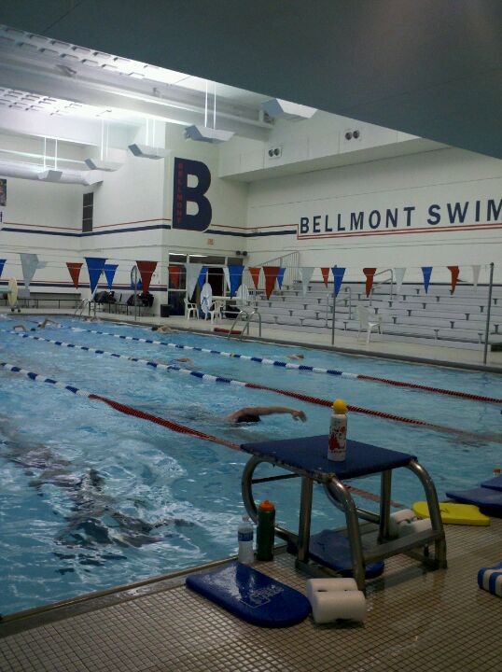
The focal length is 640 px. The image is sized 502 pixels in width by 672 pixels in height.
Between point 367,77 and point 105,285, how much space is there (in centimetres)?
2050

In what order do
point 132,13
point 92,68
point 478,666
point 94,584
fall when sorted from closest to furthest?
point 478,666
point 94,584
point 132,13
point 92,68

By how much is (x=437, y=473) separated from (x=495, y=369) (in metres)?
5.44

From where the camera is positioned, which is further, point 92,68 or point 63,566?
point 92,68

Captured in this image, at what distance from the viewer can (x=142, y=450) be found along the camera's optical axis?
17.5 ft

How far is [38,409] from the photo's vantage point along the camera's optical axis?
679 centimetres

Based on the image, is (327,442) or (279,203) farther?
(279,203)

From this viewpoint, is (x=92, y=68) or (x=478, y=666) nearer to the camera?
(x=478, y=666)

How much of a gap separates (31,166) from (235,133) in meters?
8.10

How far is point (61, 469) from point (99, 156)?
22087mm

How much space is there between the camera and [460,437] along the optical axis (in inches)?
237

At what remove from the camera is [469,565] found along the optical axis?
2.84m

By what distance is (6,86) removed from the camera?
49.4 feet

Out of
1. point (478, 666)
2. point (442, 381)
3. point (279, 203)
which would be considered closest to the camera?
point (478, 666)

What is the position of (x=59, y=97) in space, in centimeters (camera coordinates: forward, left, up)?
(1591, 476, 591)

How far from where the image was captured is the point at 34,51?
46.8ft

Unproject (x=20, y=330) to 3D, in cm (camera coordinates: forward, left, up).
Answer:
(1504, 539, 12)

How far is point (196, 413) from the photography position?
6.80 metres

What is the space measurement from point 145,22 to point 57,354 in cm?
737

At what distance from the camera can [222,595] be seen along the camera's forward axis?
2.45m

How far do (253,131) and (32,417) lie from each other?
1551 cm

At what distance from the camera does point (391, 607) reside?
2.46m

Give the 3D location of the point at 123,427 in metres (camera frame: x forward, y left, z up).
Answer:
(6.05, 1.20, -0.87)
